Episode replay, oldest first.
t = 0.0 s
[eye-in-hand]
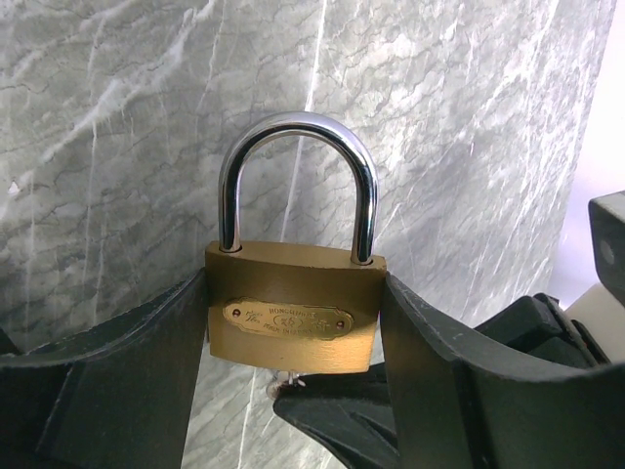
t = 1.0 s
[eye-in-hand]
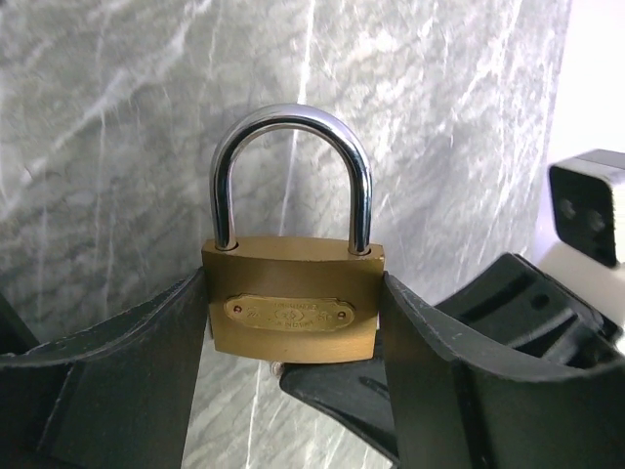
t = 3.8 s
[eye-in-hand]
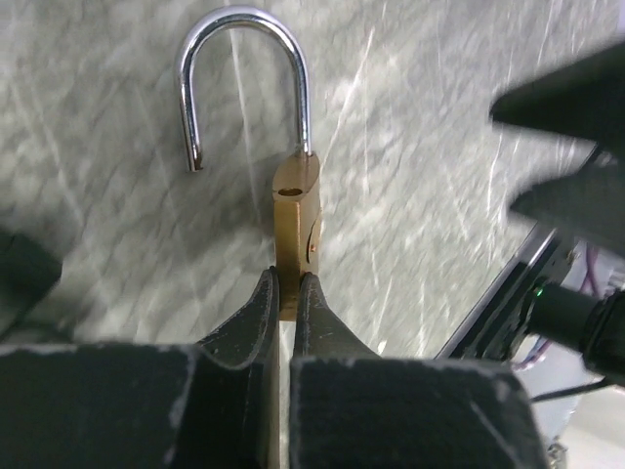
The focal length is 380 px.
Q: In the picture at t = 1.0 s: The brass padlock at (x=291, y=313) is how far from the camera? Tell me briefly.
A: It's roughly 13.9 cm from the lens.
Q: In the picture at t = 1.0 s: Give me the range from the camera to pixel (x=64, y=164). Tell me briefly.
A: Approximately 11.2 cm.
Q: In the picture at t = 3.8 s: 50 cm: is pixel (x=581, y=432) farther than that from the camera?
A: Yes
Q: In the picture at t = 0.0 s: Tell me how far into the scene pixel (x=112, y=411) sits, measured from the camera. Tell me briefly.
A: Its depth is about 7.3 cm.
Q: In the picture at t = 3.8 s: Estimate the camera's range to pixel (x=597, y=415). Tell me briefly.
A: Roughly 122.7 cm.
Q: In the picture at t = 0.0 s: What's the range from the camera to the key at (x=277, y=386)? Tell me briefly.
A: About 17.6 cm from the camera.
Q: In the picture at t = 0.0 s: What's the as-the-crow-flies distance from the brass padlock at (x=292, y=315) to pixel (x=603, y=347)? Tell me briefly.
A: I'd say 11.8 cm.
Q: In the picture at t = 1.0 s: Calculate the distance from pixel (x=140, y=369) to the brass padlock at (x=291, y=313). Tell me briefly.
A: The distance is about 6.3 cm.
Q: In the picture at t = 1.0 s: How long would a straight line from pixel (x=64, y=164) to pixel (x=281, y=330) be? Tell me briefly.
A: Around 8.9 cm, point to point.
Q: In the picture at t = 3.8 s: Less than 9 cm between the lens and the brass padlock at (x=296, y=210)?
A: No
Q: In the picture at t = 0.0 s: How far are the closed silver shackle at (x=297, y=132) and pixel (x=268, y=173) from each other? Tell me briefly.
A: Best guess: 4.4 cm.
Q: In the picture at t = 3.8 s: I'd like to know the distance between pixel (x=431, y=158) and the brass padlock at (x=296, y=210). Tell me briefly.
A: It comes to 16.5 cm.
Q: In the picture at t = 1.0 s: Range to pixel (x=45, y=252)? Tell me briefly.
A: I'd say 11.3 cm.
